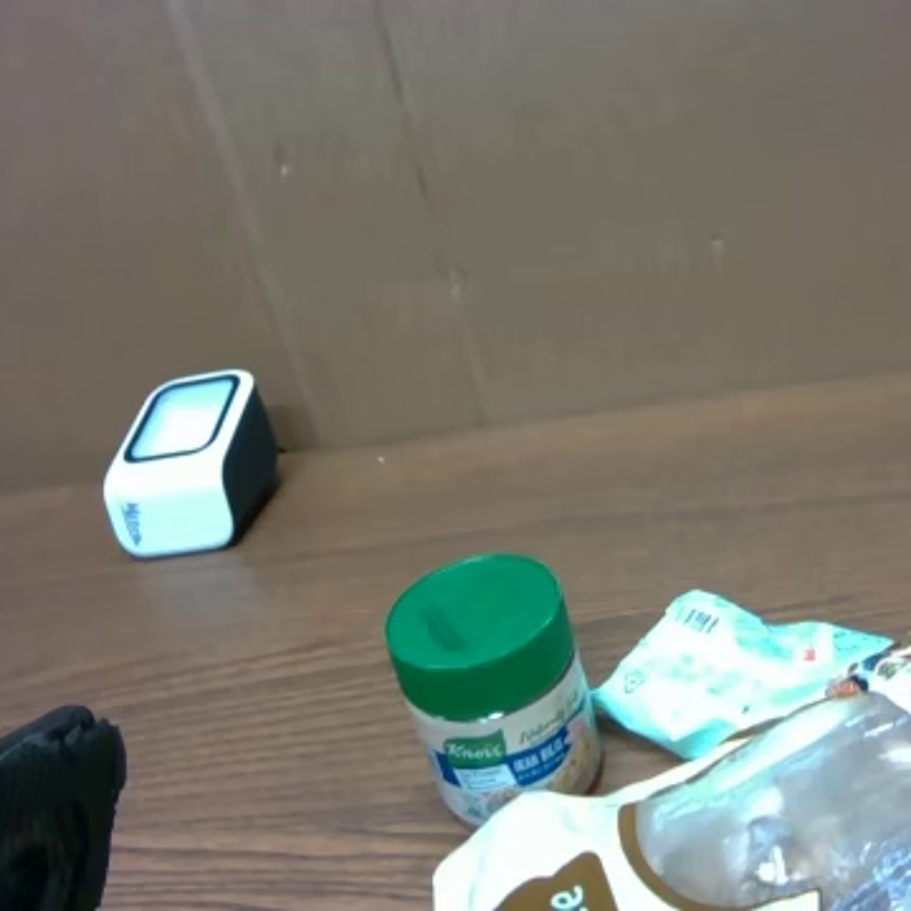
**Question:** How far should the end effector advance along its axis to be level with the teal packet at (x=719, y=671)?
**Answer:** 19.2 cm.

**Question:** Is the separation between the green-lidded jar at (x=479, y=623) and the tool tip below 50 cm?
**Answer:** Yes.

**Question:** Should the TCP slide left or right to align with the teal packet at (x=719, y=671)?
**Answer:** Right.

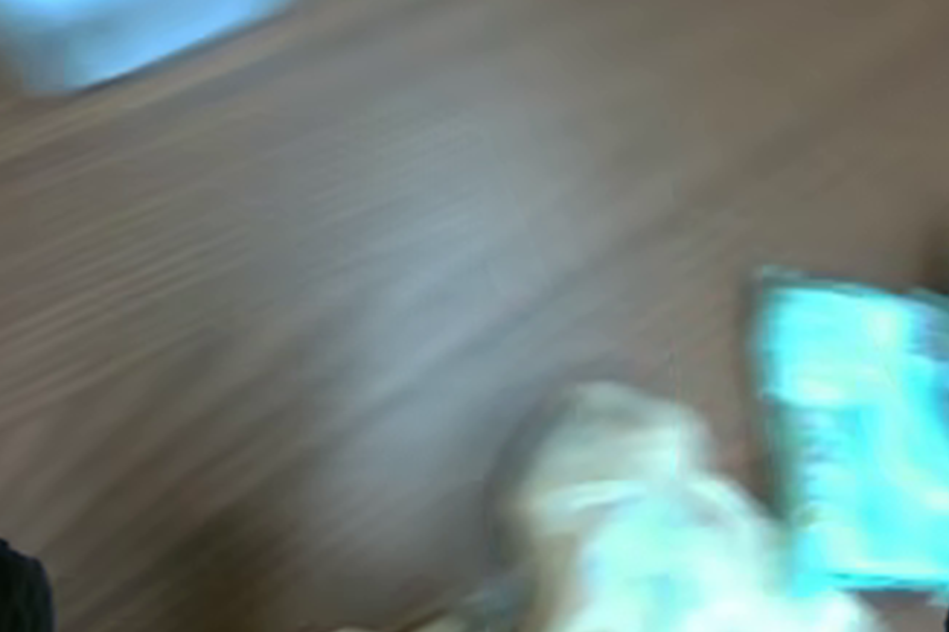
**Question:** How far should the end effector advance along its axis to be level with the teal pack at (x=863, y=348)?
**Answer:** 23.6 cm.

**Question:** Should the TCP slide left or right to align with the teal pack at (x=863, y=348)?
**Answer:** Right.

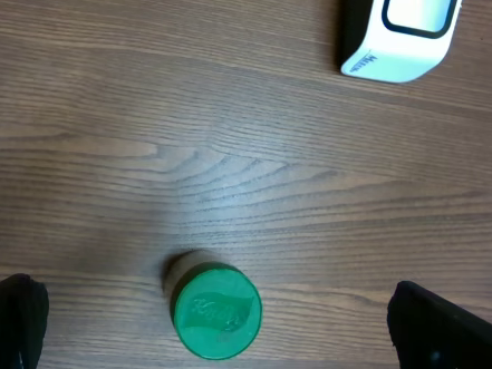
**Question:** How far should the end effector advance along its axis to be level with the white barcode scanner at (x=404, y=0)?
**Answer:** 28.9 cm.

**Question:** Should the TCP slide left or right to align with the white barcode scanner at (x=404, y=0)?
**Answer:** Right.

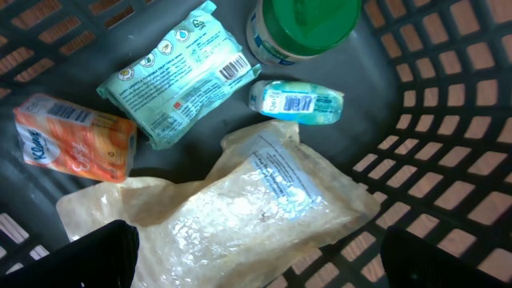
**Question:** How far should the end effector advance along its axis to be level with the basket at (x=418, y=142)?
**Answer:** 14.7 cm.

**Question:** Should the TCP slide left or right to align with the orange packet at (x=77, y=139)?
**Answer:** Left.

